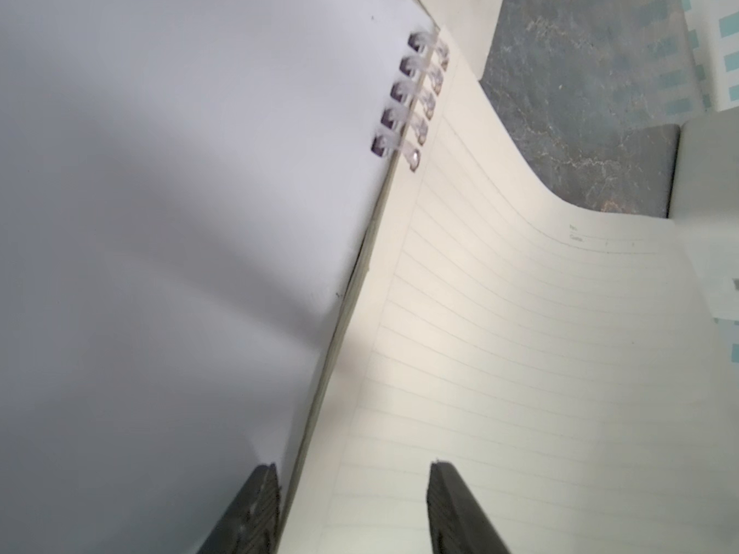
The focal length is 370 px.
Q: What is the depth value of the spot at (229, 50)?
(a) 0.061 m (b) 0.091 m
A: (b) 0.091 m
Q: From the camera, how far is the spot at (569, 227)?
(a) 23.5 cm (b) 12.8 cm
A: (a) 23.5 cm
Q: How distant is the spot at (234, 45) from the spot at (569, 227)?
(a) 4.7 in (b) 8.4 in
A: (b) 8.4 in
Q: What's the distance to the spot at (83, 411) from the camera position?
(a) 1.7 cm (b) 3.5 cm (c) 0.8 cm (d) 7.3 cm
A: (d) 7.3 cm
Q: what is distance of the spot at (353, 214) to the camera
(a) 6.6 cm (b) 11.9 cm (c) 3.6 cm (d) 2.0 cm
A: (b) 11.9 cm
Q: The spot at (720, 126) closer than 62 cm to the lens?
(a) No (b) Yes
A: (b) Yes
